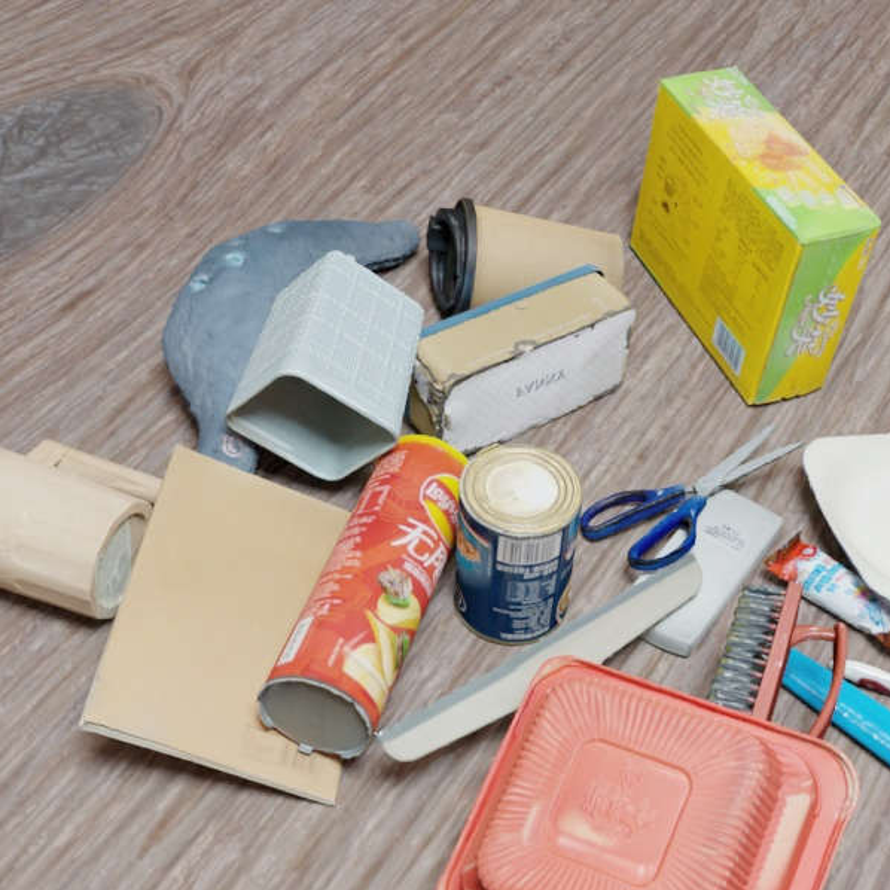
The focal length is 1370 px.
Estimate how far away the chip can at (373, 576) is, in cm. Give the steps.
Opposite edges: (450, 446), (300, 748)
True size parallel to the image plane: about 20.6 cm
Apparent size = sqrt((450 - 300)^2 + (748 - 446)^2) = 337 px
Distance = focal length * true size / apparent size = 1370 * 20.6 / 337 = 83.7 cm
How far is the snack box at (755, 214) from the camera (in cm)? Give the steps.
Opposite edges: (657, 94), (840, 340)
True size parallel to the image plane: about 23.0 cm
Apparent size = sqrt((840 - 657)^2 + (340 - 94)^2) = 307 px
Distance = focal length * true size / apparent size = 1370 * 23.0 / 307 = 102.6 cm
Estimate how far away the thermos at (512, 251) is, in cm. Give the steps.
Opposite edges: (429, 273), (620, 239)
True size parallel to the image plane: about 14.9 cm
Apparent size = sqrt((620 - 429)^2 + (273 - 239)^2) = 194 px
Distance = focal length * true size / apparent size = 1370 * 14.9 / 194 = 105.2 cm
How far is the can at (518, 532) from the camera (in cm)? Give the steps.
Opposite edges: (524, 446), (509, 645)
True size parallel to the image plane: about 12.3 cm
Apparent size = sqrt((524 - 509)^2 + (645 - 446)^2) = 200 px
Distance = focal length * true size / apparent size = 1370 * 12.3 / 200 = 84.3 cm
